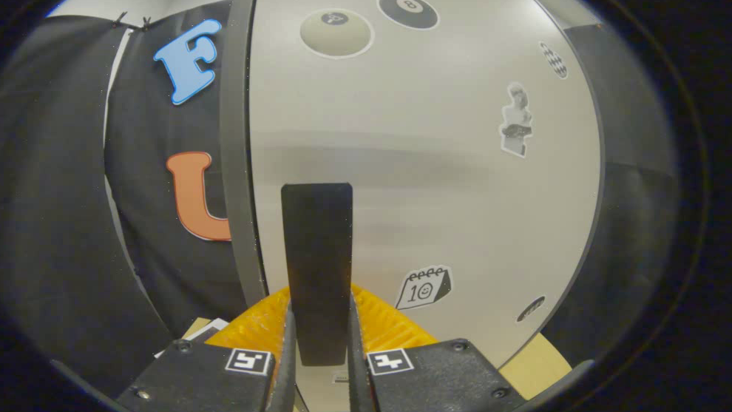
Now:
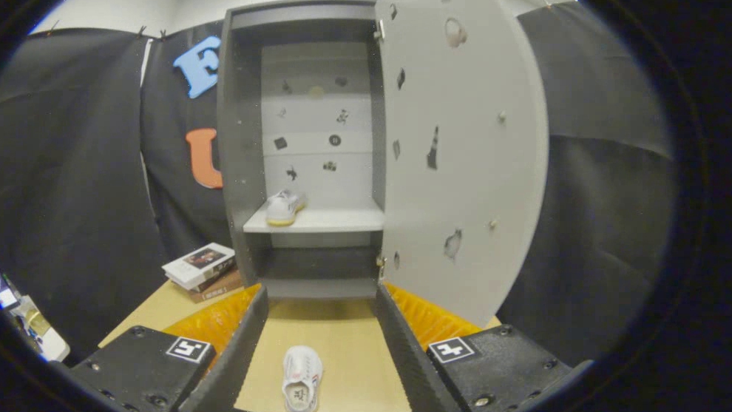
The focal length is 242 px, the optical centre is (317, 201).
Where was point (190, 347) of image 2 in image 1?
on the gripper
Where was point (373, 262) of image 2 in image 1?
hidden
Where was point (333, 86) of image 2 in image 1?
hidden
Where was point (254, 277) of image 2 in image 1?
hidden
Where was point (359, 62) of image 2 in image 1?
hidden
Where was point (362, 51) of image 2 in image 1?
hidden
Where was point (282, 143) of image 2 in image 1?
hidden
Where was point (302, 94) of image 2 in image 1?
hidden
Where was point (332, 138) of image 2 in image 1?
hidden
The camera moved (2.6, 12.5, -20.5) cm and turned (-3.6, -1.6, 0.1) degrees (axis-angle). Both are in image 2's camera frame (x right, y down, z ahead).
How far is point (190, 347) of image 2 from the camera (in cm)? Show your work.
In image 1: it moves with the camera, so can't triangulate
Depth by eye: about 6.8 cm
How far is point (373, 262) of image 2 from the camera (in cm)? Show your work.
In image 1: hidden, so can't triangulate
Depth by eye: about 69.1 cm
